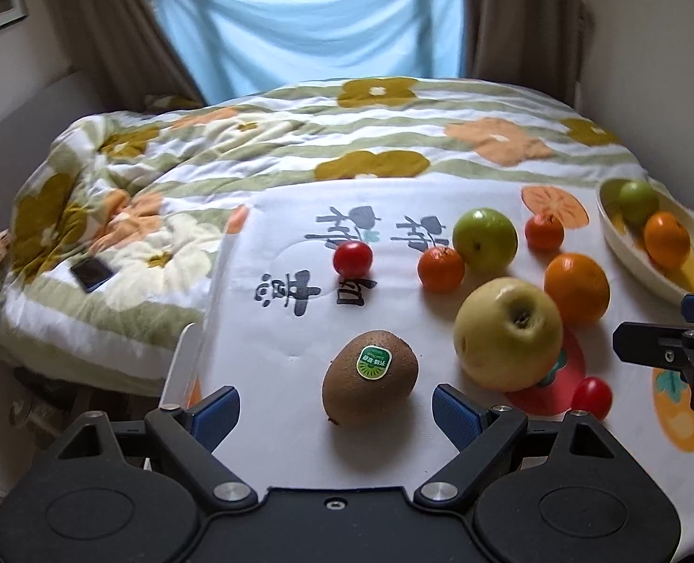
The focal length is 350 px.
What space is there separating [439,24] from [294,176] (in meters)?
1.13

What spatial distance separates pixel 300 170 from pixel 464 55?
1062 mm

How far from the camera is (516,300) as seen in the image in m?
0.19

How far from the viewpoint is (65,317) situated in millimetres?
526

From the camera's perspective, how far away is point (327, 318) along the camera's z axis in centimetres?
26.3

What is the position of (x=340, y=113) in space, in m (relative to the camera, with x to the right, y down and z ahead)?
(-0.017, -0.513, 0.983)

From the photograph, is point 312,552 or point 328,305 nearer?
point 312,552

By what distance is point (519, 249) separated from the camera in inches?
11.64

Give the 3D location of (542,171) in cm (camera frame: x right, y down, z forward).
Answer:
(46.3, -26.8, 71.2)

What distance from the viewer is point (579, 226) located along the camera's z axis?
0.31 m

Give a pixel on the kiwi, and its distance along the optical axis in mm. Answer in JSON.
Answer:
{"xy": [370, 377], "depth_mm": 188}

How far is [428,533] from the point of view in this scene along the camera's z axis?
0.05 m

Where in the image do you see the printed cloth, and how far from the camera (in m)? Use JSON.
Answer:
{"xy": [276, 324], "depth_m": 0.263}

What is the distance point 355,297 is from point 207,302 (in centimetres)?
11.9

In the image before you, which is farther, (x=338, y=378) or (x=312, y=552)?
(x=338, y=378)

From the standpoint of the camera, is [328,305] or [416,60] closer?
[328,305]

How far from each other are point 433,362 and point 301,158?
707mm

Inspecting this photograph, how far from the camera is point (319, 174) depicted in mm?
758

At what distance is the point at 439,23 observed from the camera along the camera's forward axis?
3.928 ft
